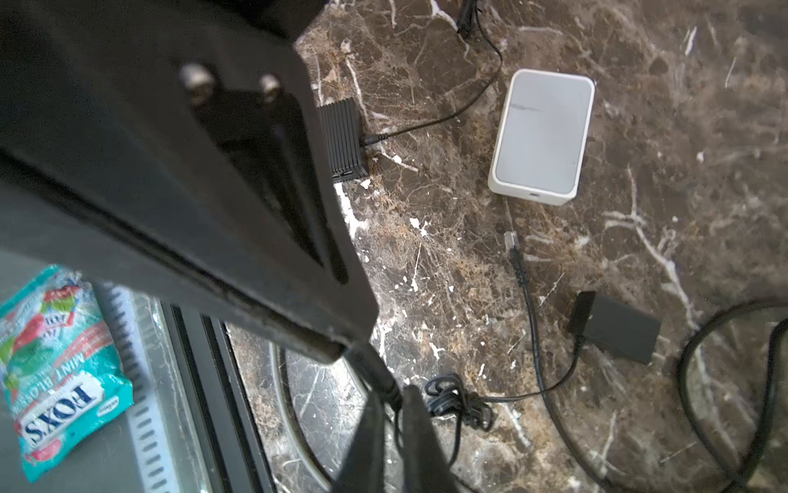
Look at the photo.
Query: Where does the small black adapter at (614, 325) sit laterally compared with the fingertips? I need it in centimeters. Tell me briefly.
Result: Looks like 17.3 centimetres to the right.
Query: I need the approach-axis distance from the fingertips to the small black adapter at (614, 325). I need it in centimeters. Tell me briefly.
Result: The small black adapter at (614, 325): 10.1 centimetres.
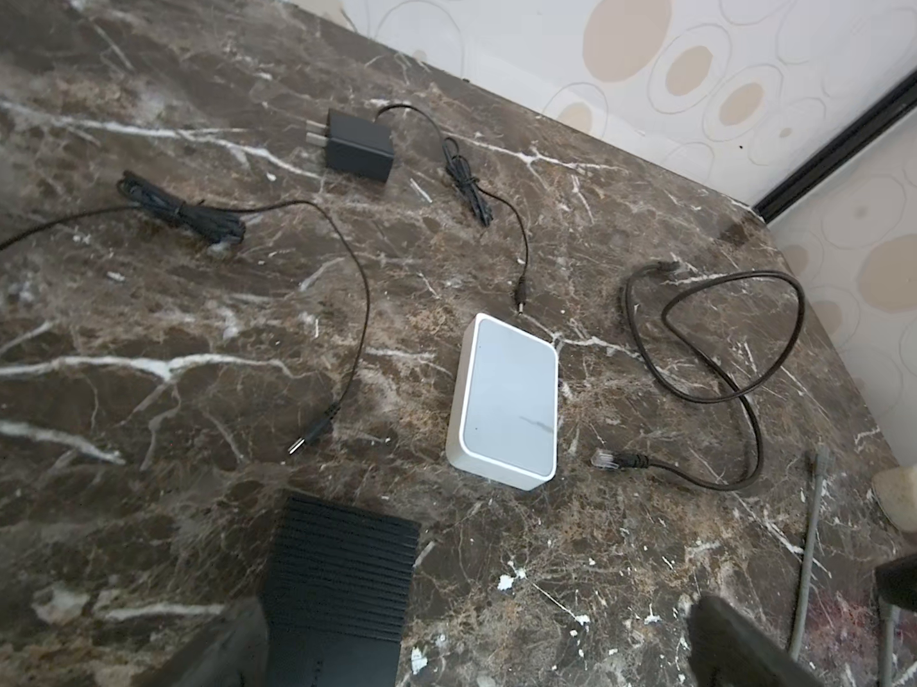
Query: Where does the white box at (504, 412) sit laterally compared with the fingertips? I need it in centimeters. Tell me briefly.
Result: Looks like 2.2 centimetres to the right.
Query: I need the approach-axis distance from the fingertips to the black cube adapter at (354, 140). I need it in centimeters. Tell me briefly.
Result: The black cube adapter at (354, 140): 30.3 centimetres.
